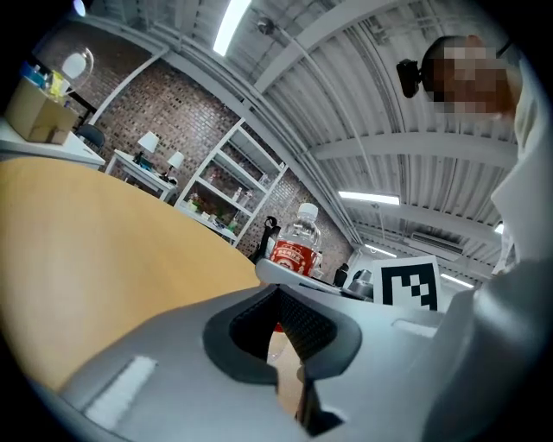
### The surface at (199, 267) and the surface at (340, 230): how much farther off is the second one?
4.24m.

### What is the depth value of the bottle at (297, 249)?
0.16m.

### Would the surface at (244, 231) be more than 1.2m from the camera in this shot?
Yes.

